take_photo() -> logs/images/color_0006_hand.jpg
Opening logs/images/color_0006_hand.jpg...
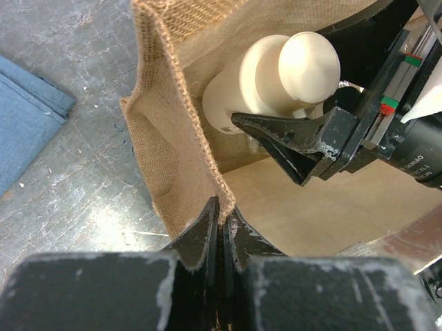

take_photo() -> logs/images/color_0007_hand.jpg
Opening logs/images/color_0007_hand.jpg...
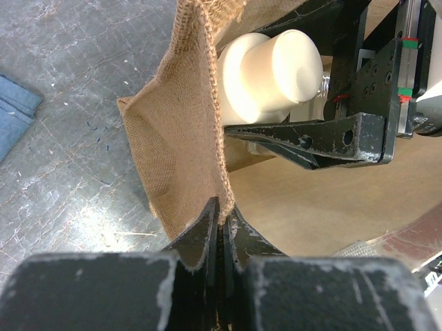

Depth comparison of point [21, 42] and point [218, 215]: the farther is point [21, 42].
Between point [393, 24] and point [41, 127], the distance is 340 mm.
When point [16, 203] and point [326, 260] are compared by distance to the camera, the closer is point [326, 260].
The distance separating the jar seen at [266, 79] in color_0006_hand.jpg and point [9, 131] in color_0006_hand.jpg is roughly 266 mm.
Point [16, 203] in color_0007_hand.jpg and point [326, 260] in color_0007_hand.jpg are 360 mm apart.
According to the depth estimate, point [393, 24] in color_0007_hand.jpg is 155 mm from the camera.
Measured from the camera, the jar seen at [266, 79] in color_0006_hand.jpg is 188 mm away.
